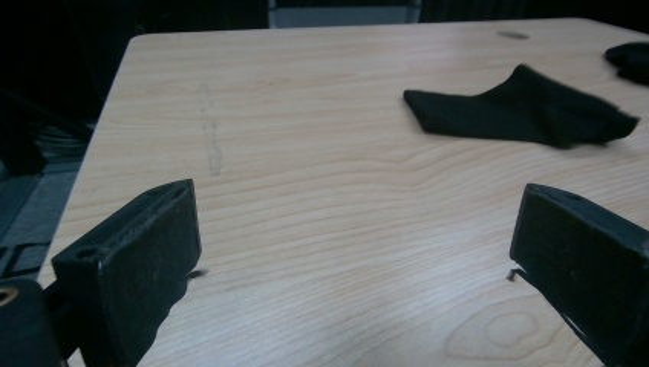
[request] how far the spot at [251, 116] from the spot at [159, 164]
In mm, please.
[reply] Best guess: 85 mm.
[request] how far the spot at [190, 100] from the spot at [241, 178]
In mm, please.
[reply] Best guess: 125 mm.
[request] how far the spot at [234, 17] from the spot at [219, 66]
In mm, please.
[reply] Best guess: 824 mm.
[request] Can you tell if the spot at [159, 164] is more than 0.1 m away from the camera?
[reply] yes
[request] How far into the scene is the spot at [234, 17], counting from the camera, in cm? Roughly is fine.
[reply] Roughly 105 cm.
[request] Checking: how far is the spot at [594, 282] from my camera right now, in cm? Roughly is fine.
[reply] The depth is 6 cm.
